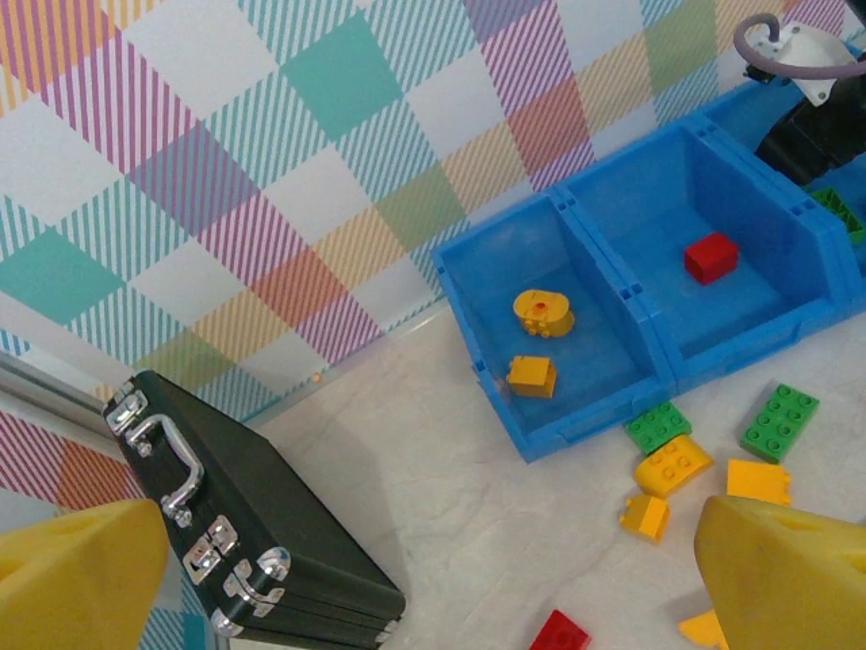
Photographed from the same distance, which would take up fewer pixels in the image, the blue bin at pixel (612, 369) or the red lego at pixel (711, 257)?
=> The red lego
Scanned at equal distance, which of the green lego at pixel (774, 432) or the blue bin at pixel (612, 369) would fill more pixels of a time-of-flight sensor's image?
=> The blue bin
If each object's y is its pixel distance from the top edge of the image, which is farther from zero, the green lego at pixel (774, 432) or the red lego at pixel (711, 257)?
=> The green lego
